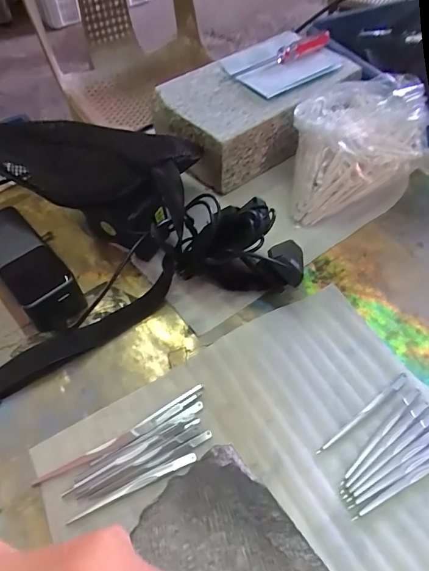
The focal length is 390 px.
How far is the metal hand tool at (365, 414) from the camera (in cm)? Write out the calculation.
Edges: (319, 453), (406, 376)
Physical span across the line of sight ≈ 9.9 cm
Apparent span = √((406 - 319)² + (453 - 376)²) = 116 px
Distance from the camera = focal length × physical span / apparent span = 390 × 9.9 / 116 = 33.3 cm
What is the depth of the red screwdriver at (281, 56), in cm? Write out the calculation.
Edges: (229, 74), (330, 37)
Physical span across the line of sight ≈ 13.8 cm
Apparent span = √((330 - 229)² + (74 - 37)²) = 108 px
Distance from the camera = focal length × physical span / apparent span = 390 × 13.8 / 108 = 49.8 cm
